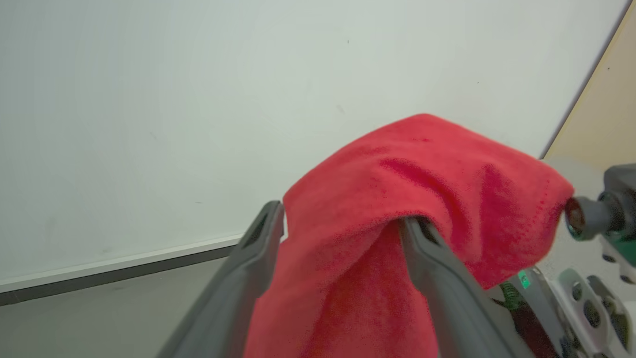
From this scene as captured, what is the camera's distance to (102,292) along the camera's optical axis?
63.7 centimetres

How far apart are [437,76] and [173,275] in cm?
88.8

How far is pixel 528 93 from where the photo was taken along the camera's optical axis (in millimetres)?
1073

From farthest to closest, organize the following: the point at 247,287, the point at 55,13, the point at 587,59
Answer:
the point at 587,59 > the point at 55,13 > the point at 247,287

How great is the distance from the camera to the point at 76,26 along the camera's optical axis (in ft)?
1.32

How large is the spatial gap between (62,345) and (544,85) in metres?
1.69

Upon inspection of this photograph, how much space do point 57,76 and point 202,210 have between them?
36.3 cm

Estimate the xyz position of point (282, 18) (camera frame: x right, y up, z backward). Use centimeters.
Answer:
(-6.8, 30.6, -52.3)

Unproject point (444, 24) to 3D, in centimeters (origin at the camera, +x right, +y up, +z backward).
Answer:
(33.3, 40.8, -70.4)

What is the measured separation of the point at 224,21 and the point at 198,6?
1.78 inches

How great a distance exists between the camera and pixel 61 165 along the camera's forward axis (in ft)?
1.61

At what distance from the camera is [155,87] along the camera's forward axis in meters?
0.49

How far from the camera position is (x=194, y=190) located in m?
0.64

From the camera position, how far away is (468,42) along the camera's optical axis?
2.549 feet

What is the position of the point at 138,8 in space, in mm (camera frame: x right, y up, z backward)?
(-276, 261, -422)

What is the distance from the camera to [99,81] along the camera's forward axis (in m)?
0.45

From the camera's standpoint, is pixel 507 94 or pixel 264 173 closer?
pixel 264 173

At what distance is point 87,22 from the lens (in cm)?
40.4

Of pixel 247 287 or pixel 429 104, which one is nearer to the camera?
pixel 247 287

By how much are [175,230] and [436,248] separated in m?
0.71

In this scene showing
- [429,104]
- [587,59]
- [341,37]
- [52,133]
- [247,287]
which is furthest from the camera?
[587,59]

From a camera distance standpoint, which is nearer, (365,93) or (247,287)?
(247,287)

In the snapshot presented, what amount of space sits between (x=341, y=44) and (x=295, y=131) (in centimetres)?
22.1
